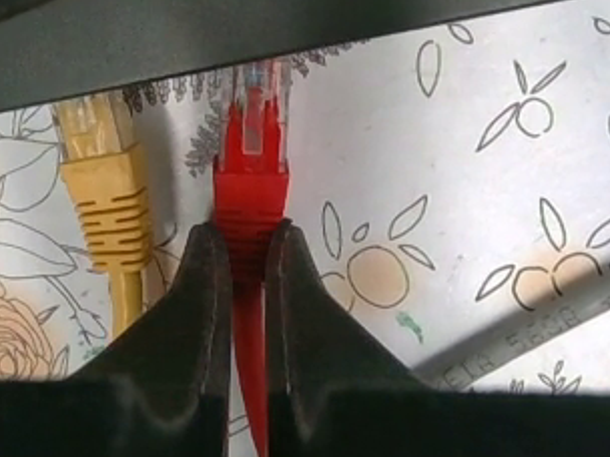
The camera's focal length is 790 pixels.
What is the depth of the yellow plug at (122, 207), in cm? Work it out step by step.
Actual size ≈ 1.2 cm
Opposite edges: (80, 221), (147, 200)
Size in the image = √((147 - 80)² + (221 - 200)²) = 70 px
Distance from the camera = focal length × actual size / size in the image = 790 × 1.2 / 70 = 13.5 cm
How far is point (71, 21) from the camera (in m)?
0.12
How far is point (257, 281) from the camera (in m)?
0.13
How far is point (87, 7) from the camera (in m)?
0.12
